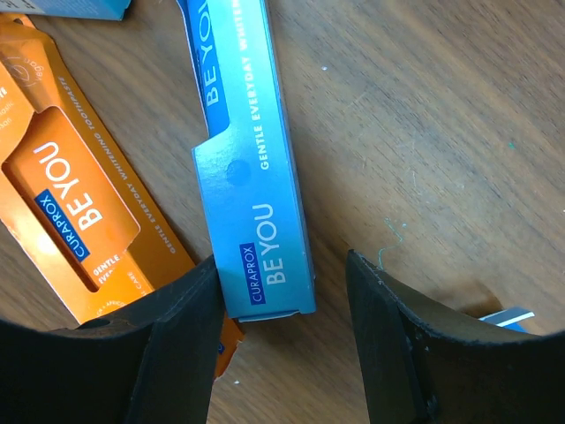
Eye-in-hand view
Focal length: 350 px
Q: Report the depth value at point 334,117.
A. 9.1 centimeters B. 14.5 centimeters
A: B
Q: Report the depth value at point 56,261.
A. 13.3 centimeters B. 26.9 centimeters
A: A
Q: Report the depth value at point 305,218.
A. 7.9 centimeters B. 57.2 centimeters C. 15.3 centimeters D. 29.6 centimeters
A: C
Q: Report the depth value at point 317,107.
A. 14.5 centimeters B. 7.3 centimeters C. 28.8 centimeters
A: A
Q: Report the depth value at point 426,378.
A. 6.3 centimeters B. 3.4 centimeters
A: A
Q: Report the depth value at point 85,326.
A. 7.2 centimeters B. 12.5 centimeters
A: A
